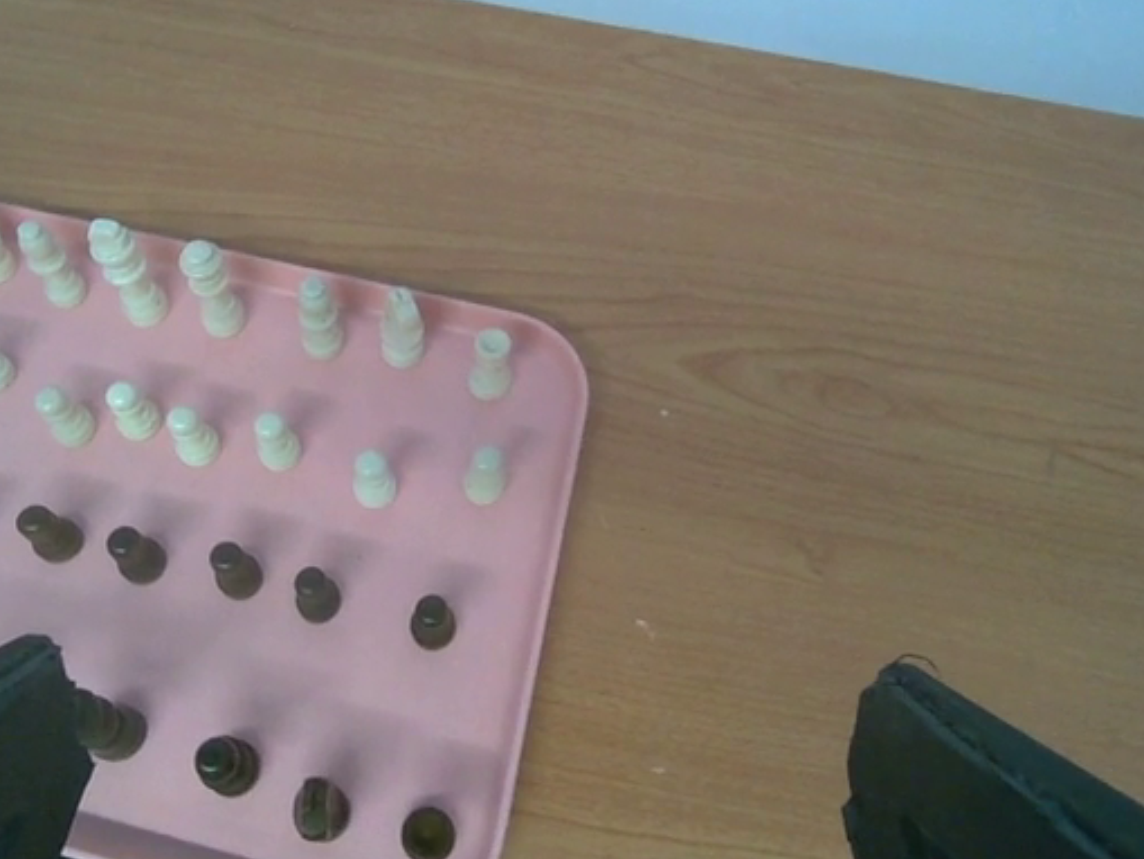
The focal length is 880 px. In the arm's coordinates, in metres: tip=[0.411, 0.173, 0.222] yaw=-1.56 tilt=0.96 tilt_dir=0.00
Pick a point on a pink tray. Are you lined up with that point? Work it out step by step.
Pink tray: at (412, 729)
Going straight down, the gripper lands at: (456, 823)
Offset right in the image ≈ -0.016 m
Offset up in the image ≈ 0.028 m
Image right, in the arm's axes = (cos(yaw), sin(yaw)) = (cos(-1.56), sin(-1.56)) = (0.011, -1.000)
Image up, in the arm's axes = (-sin(yaw), cos(yaw)) = (1.000, 0.011)
Move = offset right × image right + offset up × image up = -0.016 × (0.011, -1.000) + 0.028 × (1.000, 0.011) = (0.028, 0.016) m
Goal = tip + move = (0.411, 0.173) + (0.028, 0.016) = (0.439, 0.189) m
Length of the move = √(0.028² + 0.016²) = 0.032 m
Lined up (within 0.02 m)? 0.032 ≥ 0.02, so no
